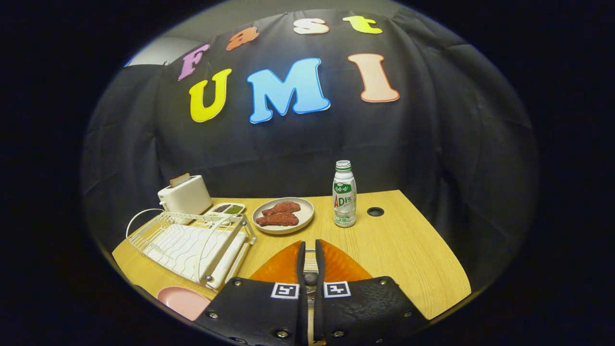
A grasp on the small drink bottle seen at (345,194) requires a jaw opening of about 2.3 inches.
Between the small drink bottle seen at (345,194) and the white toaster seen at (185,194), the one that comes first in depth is the small drink bottle.
